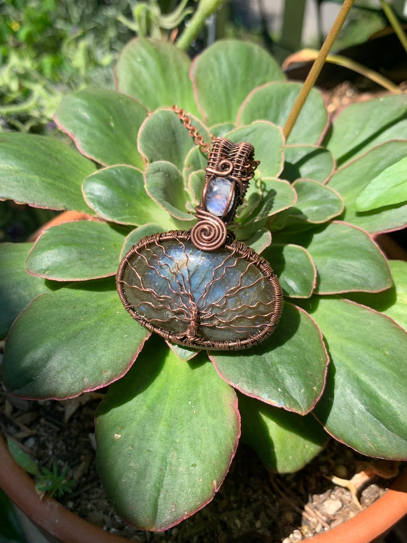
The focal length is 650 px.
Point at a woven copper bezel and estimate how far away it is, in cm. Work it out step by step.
Pixel: (214, 342)
Edge pixels: (118, 272), (280, 312)
Apparent span = √((280 - 118)² + (312 - 272)²) = 167 px
Real span ≈ 4.5 cm
Depth = focal length · real span / apparent span = 650 · 4.5 / 167 = 17.5 cm
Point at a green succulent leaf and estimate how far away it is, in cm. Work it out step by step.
Pixel: (165, 438)
Edge pixels: (146, 529), (182, 361)
Apparent span = √((182 - 146)² + (529 - 361)²) = 172 px
Real span ≈ 4.7 cm
Depth = focal length · real span / apparent span = 650 · 4.7 / 172 = 17.8 cm
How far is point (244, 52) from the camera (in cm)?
23.6
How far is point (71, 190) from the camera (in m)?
0.206
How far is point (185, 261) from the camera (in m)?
0.173
